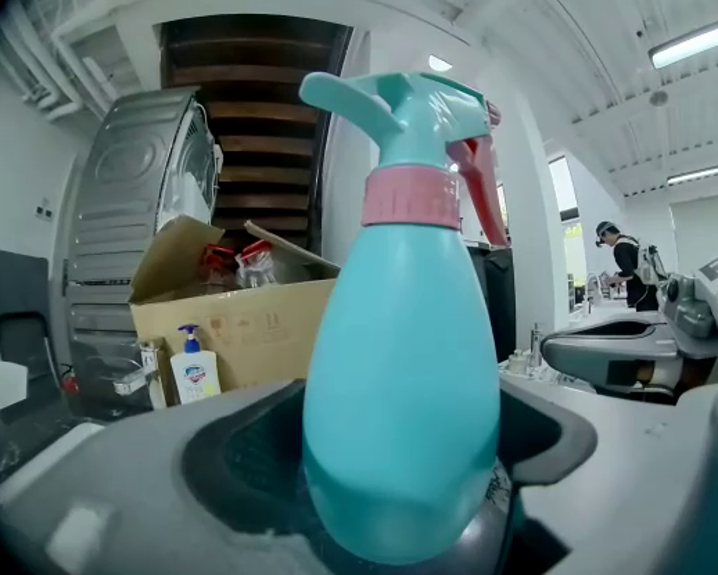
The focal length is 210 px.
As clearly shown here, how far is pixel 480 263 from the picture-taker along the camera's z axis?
1038 millimetres

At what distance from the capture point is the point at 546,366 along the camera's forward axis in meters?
0.59

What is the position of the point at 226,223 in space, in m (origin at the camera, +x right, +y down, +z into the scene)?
(-1.313, -0.608, 1.892)

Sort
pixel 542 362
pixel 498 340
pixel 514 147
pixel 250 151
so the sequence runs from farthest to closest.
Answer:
pixel 250 151 > pixel 498 340 > pixel 514 147 > pixel 542 362

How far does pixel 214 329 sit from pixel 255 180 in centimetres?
168.4

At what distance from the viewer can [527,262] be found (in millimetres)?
899

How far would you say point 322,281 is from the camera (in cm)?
45.3

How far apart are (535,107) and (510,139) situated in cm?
90.8

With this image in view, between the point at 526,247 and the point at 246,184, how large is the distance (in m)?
2.18

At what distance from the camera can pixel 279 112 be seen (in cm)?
125.5

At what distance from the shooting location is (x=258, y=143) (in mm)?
1421

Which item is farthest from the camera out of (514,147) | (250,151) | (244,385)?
(250,151)

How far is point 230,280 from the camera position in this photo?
27.04 inches

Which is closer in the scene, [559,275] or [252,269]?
[252,269]

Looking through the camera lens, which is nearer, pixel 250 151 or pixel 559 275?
pixel 559 275

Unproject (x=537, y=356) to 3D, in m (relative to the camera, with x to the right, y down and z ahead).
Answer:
(0.668, 0.276, 0.606)

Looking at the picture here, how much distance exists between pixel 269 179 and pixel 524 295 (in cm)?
208.2

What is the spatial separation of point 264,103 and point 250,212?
101.5 cm

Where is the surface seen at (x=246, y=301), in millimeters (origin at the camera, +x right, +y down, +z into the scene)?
(-233, 29, 416)

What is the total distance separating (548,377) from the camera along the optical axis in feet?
1.80

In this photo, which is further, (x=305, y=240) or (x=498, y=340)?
(x=305, y=240)

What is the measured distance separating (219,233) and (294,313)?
595 millimetres

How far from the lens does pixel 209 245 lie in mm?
704
